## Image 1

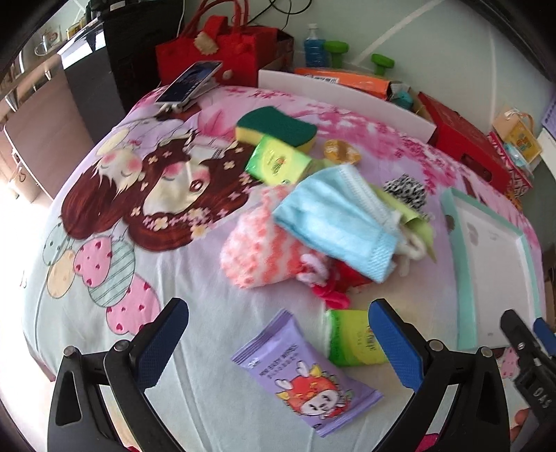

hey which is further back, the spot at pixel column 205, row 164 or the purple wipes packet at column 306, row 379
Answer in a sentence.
Of the spot at pixel column 205, row 164 and the purple wipes packet at column 306, row 379, the camera is farther from the spot at pixel column 205, row 164.
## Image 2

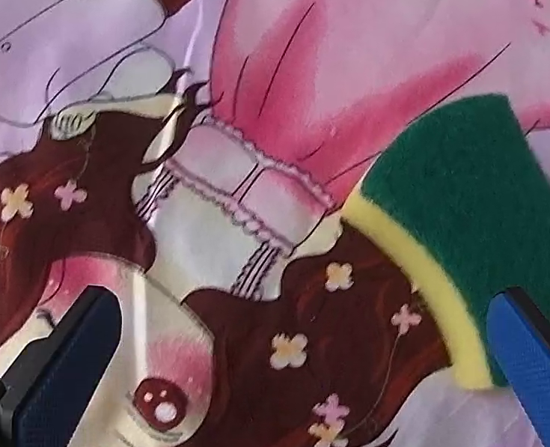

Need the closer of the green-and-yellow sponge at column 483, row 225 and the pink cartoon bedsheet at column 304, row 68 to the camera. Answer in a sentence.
Out of the green-and-yellow sponge at column 483, row 225 and the pink cartoon bedsheet at column 304, row 68, closest to the camera is the green-and-yellow sponge.
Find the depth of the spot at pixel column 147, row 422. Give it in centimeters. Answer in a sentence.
The spot at pixel column 147, row 422 appears at a camera distance of 14.0 cm.
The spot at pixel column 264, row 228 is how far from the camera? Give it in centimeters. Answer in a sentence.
Seen from the camera, the spot at pixel column 264, row 228 lies at a depth of 16.3 cm.
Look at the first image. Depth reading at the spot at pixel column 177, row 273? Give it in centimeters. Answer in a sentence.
Seen from the camera, the spot at pixel column 177, row 273 lies at a depth of 17.8 cm.
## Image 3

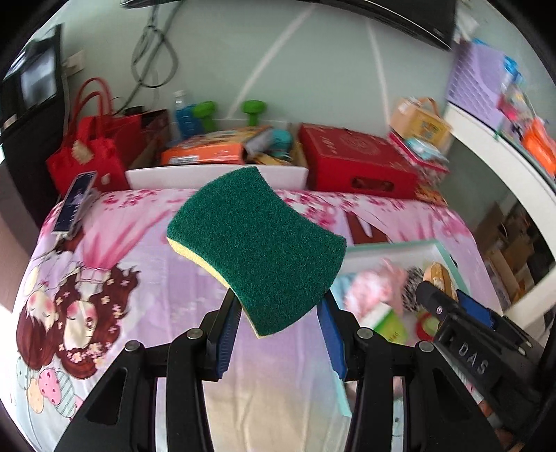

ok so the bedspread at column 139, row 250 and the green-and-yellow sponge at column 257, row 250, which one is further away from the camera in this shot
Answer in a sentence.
When the bedspread at column 139, row 250 and the green-and-yellow sponge at column 257, row 250 are compared by camera distance, the farther is the bedspread.
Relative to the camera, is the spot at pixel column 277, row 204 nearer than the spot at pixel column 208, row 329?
No.
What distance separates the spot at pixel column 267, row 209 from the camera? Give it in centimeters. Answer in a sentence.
Seen from the camera, the spot at pixel column 267, row 209 lies at a depth of 12.2 cm.
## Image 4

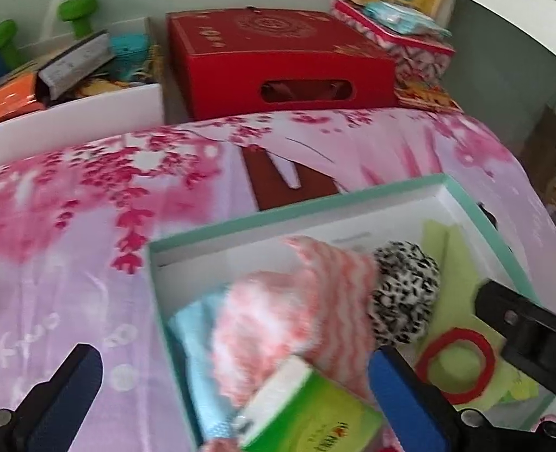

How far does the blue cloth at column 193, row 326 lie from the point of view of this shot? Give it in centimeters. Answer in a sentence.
The picture puts the blue cloth at column 193, row 326 at a depth of 17.4 cm.
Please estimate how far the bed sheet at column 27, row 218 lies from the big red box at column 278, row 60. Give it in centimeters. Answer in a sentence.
Measured in 3D, the distance from the bed sheet at column 27, row 218 to the big red box at column 278, row 60 is 35.9 cm.
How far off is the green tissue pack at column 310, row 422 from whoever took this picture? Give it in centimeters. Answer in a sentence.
From the lens, the green tissue pack at column 310, row 422 is about 12.7 cm away.
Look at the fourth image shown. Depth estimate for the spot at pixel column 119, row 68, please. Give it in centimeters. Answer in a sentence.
The spot at pixel column 119, row 68 sits 44.3 cm from the camera.
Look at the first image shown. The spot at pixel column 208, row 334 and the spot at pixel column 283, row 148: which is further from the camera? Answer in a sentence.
Out of the spot at pixel column 208, row 334 and the spot at pixel column 283, row 148, the one further from the camera is the spot at pixel column 283, row 148.
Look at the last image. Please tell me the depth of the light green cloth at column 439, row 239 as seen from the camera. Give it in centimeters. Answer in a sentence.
From where the picture was taken, the light green cloth at column 439, row 239 is about 28.5 cm away.
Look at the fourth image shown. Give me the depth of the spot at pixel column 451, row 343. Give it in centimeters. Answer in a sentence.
The spot at pixel column 451, row 343 has a depth from the camera of 19.9 cm.
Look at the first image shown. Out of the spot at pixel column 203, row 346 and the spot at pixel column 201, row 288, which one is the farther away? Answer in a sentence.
Depth comparison of the spot at pixel column 203, row 346 and the spot at pixel column 201, row 288: the farther is the spot at pixel column 201, row 288.
